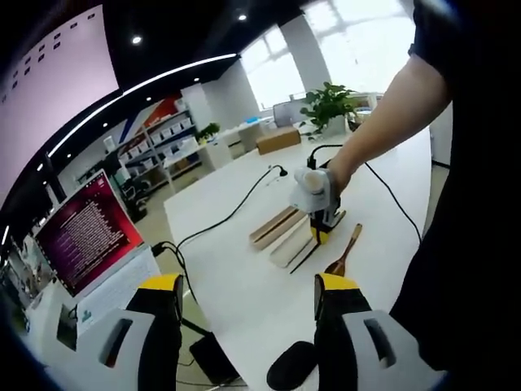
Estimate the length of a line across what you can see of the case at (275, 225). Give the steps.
Physical span ≈ 5.6 cm
Endpoints: (270, 219), (282, 235)
Span in the image = √((282 - 270)² + (235 - 219)²) = 20 px
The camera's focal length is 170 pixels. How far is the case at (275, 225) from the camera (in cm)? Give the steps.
Depth = focal length × physical span / span in the image = 170 × 5.6 / 20 = 47.6 cm
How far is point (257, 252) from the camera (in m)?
0.427
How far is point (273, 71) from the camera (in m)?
3.127
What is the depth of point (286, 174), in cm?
74.8
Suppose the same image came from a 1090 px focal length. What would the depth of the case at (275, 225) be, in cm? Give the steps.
Depth = focal length × physical span / span in the image = 1090 × 5.6 / 20 = 305.2 cm
